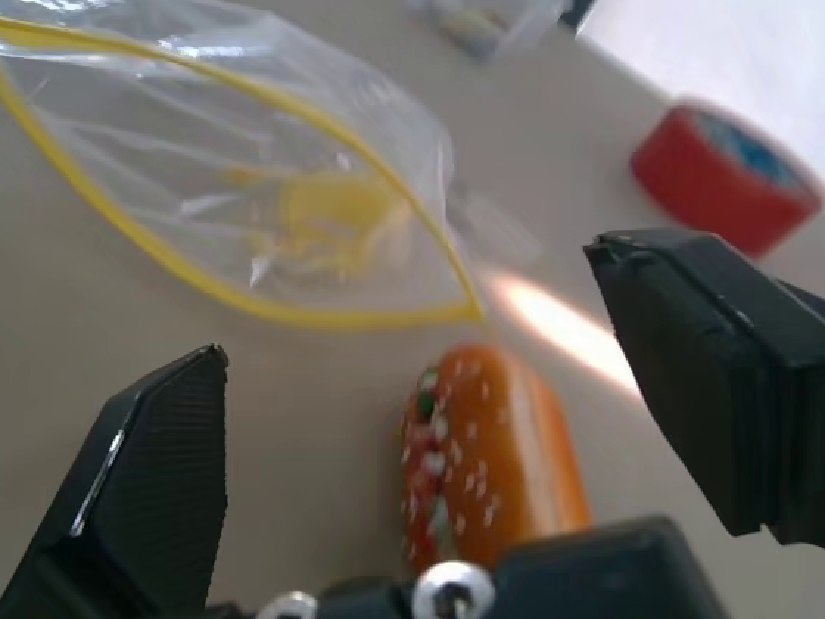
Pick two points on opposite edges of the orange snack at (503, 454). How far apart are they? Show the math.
Real size ≈ 5.0 cm
Edge pixels: (401, 461), (573, 450)
Size in pixels = sqrt((573 - 401)^2 + (461 - 450)^2) = 172 px
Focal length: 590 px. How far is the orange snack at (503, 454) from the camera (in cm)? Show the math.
Depth = focal length * real size / size in pixels = 590 * 5.0 / 172 = 17.2 cm
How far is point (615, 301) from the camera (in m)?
0.09
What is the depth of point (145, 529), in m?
0.07
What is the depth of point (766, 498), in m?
0.07
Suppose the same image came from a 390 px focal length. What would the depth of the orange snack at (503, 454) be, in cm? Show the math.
Depth = focal length * real size / size in pixels = 390 * 5.0 / 172 = 11.3 cm
